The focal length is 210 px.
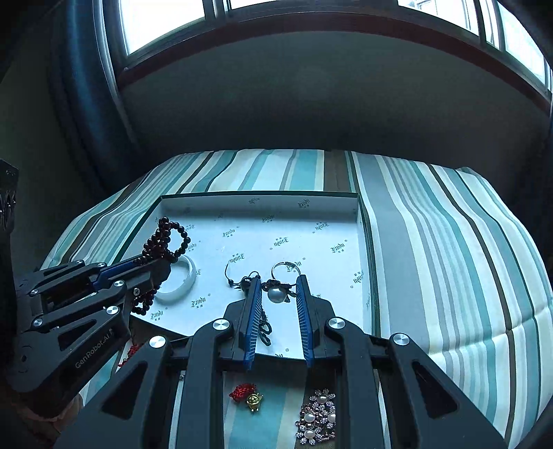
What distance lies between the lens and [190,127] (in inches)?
28.17

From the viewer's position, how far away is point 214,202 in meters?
0.321

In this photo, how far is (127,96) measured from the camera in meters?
0.606

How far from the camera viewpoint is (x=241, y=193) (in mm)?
303

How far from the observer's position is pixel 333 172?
401 millimetres

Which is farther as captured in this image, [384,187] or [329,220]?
[384,187]

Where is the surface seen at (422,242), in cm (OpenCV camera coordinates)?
(19.7, 1.5, 24.2)

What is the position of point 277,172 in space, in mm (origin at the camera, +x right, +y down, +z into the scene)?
(-4, -114, 399)

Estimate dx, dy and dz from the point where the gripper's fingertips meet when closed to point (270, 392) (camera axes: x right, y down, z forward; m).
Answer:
(-0.009, 0.109, 0.021)

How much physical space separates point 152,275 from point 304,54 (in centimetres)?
68.4

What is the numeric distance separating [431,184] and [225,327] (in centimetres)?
46.2

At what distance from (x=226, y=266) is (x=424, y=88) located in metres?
0.760

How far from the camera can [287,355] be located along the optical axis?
0.571ft

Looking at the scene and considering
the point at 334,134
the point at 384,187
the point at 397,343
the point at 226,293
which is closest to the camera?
the point at 397,343

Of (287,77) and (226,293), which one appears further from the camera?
(287,77)

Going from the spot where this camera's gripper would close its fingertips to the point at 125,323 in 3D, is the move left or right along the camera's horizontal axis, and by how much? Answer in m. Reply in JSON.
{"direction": "left", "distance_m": 0.077}

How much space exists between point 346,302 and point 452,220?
238mm

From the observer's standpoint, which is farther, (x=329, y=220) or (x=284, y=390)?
(x=329, y=220)

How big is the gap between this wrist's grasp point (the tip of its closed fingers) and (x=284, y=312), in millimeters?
90

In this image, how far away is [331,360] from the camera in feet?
0.204

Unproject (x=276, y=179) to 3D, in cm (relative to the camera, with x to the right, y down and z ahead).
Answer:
(-0.4, -9.6, 38.2)

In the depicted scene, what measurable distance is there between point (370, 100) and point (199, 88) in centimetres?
58.8

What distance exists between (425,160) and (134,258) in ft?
2.858

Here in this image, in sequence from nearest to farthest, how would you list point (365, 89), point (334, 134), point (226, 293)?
point (226, 293) < point (365, 89) < point (334, 134)

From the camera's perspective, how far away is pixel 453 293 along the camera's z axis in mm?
181

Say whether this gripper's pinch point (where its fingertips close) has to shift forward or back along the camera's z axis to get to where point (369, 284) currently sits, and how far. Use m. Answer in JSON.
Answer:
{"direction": "forward", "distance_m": 0.060}

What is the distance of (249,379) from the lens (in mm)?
161
